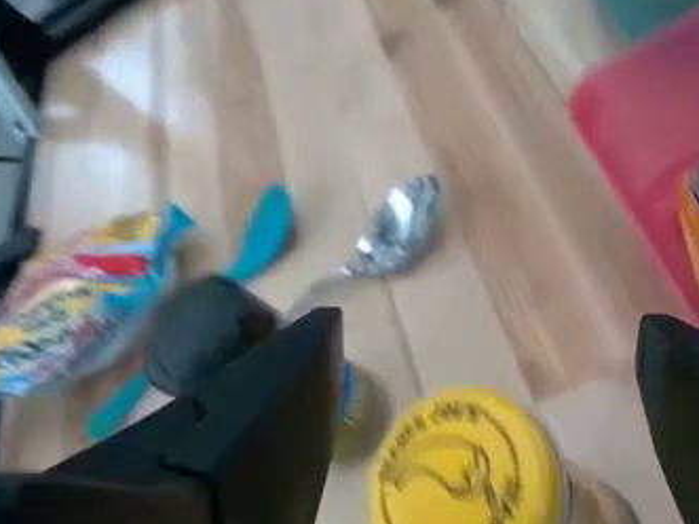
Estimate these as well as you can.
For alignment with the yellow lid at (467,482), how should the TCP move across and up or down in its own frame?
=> Left: 0.1 inches, down: 2.2 inches
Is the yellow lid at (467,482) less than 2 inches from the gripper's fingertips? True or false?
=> False
